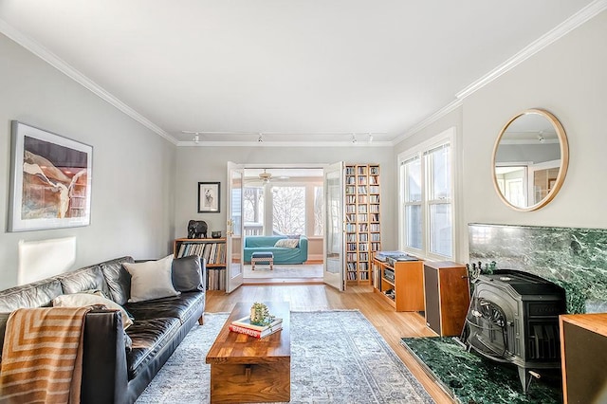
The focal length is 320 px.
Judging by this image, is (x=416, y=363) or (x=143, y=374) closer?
(x=143, y=374)

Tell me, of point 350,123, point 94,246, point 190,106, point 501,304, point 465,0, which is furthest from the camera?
point 350,123

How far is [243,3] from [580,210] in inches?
101

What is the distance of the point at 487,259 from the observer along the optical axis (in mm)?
2959

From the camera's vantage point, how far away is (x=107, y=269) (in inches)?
120

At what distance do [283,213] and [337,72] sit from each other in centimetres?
661

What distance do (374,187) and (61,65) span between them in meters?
4.63

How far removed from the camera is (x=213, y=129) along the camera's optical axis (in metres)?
4.86

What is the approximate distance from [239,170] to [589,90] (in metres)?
4.58

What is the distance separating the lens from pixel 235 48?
2.50 m

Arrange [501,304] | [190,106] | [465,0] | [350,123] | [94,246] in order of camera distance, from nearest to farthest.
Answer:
[465,0], [501,304], [94,246], [190,106], [350,123]

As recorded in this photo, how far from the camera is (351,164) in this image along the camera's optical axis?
581cm

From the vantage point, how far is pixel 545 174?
2.40m

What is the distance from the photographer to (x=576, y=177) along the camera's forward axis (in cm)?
216

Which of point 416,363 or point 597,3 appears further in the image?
point 416,363

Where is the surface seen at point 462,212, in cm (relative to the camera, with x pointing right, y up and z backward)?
(186, -13, -372)

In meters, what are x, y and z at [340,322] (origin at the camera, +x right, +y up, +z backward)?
(0.44, -1.41, -3.71)

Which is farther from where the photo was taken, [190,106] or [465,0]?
[190,106]

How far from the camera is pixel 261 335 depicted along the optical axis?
7.72ft

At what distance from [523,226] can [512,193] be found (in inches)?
12.1

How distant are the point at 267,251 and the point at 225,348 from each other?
219 inches

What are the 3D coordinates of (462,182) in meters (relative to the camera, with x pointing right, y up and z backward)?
(1.84, 0.23, -3.70)

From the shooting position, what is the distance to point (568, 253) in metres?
2.15
